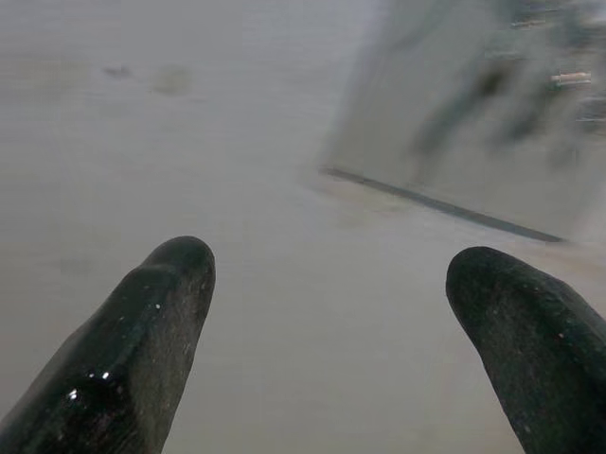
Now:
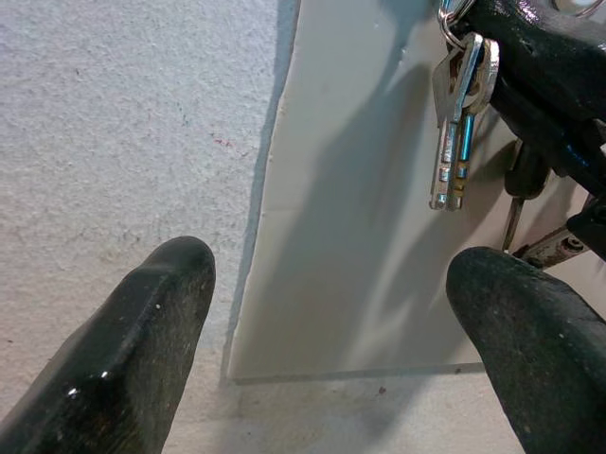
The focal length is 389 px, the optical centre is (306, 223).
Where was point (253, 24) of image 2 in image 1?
out of view
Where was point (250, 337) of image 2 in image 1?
[323, 150]
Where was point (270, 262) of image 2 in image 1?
[340, 108]
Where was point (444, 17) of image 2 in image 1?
out of view
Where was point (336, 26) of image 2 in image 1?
out of view
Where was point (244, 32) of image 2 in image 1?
out of view
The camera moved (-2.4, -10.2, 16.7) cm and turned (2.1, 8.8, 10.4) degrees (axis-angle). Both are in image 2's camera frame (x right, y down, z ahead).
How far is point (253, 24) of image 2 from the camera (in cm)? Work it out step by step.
Same point in image 1: out of view, so can't triangulate
Depth ≈ 13.2 cm
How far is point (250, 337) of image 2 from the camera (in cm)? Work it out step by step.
Same point in image 1: (323, 150)
Lens distortion: small
With the camera's turn undone = (323, 150) rotated by (-2.1, -8.8, -10.4) degrees = (251, 168)
Shift in y = 168 − 337 = -169 px
Pixels from centre = 168 − 223 = -55 px
Depth = (focal length × move down − pixels from centre × move ahead) ÷ shift = (389 × (-10.2) − (-55) × 16.7) ÷ (-169) = (-3967.8 − (-918.5)) ÷ (-169) = -3049.3 ÷ (-169) = 18.0 cm
